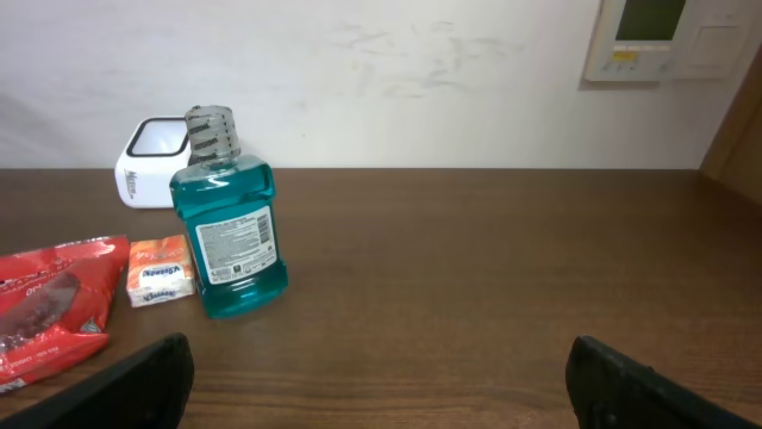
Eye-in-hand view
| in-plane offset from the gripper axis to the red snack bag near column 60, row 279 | 25.4 centimetres left, 10.3 centimetres down |
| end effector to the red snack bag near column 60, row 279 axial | 18.1 centimetres |
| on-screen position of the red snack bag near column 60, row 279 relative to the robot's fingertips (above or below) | above |
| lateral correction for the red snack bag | left |
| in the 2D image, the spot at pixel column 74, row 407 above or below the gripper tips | below |
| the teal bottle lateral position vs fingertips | 11.2 centimetres left |
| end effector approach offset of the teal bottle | 18.7 centimetres |
